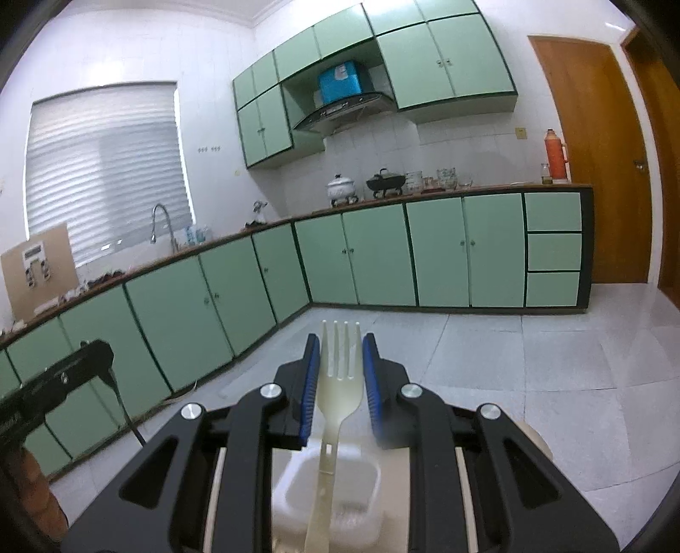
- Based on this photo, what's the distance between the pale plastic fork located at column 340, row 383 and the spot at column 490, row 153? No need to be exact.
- approximately 2.0 metres
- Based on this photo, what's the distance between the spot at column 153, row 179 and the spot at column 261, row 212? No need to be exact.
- approximately 1.1 metres
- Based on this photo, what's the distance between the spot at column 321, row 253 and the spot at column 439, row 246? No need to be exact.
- approximately 0.9 metres
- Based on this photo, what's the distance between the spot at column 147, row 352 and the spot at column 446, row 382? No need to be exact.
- approximately 1.5 metres
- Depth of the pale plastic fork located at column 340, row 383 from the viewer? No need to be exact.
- approximately 0.1 metres
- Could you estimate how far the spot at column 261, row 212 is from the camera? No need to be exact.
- approximately 2.3 metres
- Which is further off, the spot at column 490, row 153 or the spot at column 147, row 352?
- the spot at column 490, row 153
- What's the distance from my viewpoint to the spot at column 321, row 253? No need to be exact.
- approximately 2.0 metres
